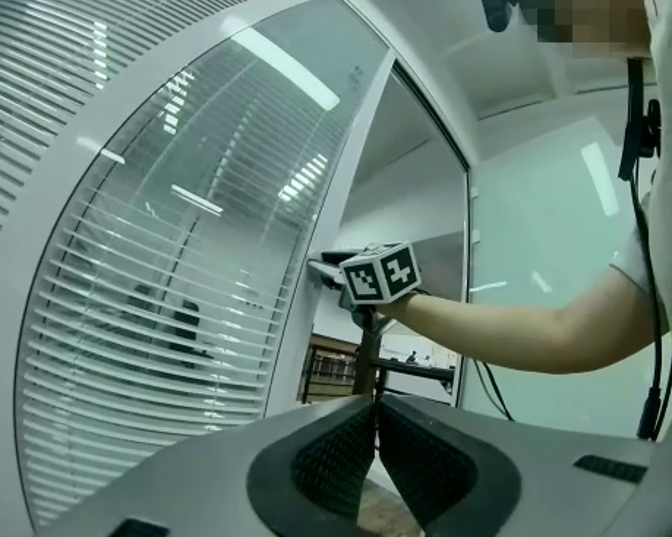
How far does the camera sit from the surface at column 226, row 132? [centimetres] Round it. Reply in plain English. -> The surface at column 226, row 132 is at a depth of 38 centimetres.
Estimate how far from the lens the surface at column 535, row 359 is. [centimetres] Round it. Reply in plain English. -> The estimated depth of the surface at column 535, row 359 from the camera is 18 centimetres.
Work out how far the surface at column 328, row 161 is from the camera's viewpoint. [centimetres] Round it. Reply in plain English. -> Measured from the camera, the surface at column 328, row 161 is 51 centimetres away.
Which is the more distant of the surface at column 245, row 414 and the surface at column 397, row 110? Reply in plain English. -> Comparing the surface at column 397, row 110 and the surface at column 245, row 414, the more distant object is the surface at column 397, row 110.
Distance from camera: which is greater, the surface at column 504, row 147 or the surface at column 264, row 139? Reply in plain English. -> Measured from the camera, the farther of the surface at column 504, row 147 and the surface at column 264, row 139 is the surface at column 504, row 147.
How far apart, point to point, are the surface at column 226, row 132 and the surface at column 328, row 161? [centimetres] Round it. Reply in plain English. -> The actual distance between the surface at column 226, row 132 and the surface at column 328, row 161 is close to 23 centimetres.
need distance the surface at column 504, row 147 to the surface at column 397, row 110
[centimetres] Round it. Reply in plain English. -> The distance separating the surface at column 504, row 147 and the surface at column 397, row 110 is roughly 123 centimetres.
